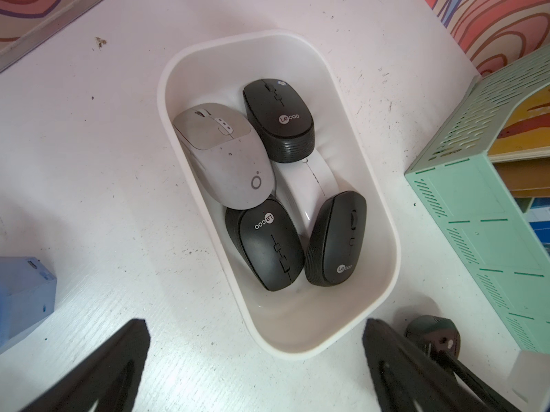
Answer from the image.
Need the farther of the spot at column 273, row 221 and the spot at column 396, row 102 from the camera. Looks like the spot at column 396, row 102.
What distance is the spot at column 521, row 323 from the camera at? Its depth is about 354 millimeters.
depth check: the spot at column 3, row 214 vs the spot at column 507, row 353, which is farther Looks like the spot at column 507, row 353.
What's the depth to the spot at column 205, row 184? Close to 194 millimeters.
Compute the depth of the spot at column 489, row 314 in camera coordinates. I'd say 368 millimeters.
dist the spot at column 507, row 353 to the spot at column 489, row 314? Just about 64 millimeters.
Give the 3D distance separating the spot at column 3, row 214 and the spot at column 396, row 102. Best guess: 456 millimeters.
